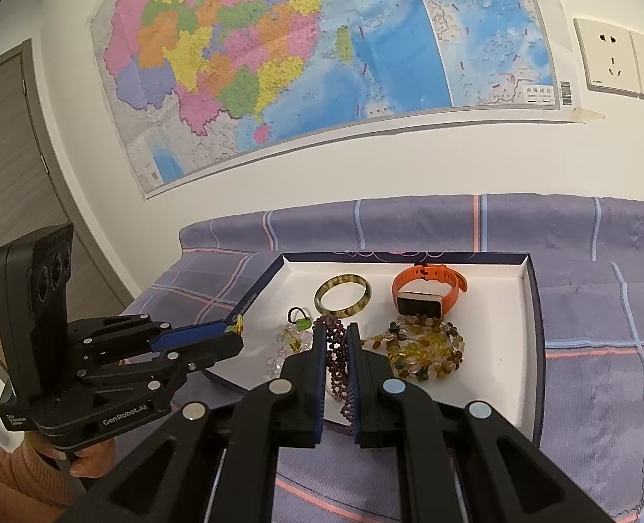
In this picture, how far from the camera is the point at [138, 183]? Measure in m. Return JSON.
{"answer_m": 0.674}

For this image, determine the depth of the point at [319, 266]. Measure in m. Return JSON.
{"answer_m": 0.351}

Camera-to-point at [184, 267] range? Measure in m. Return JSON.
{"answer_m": 0.515}

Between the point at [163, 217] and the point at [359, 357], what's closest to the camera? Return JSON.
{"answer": "point at [359, 357]"}

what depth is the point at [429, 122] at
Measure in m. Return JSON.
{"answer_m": 0.286}

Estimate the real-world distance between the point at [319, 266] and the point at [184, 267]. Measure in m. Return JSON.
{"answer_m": 0.318}

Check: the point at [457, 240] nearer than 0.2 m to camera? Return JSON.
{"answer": false}

